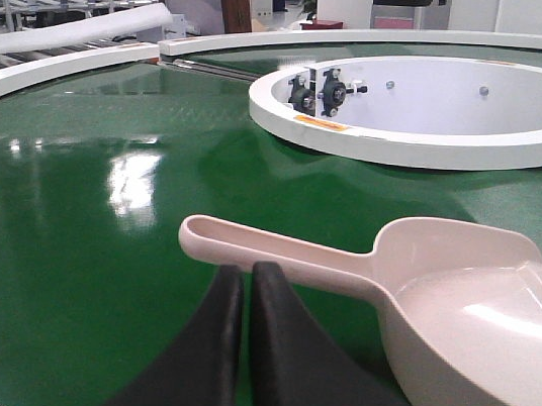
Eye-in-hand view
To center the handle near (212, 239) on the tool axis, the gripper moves 1.6 cm left and 7.1 cm down.
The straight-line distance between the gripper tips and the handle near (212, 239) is 17.0 cm.
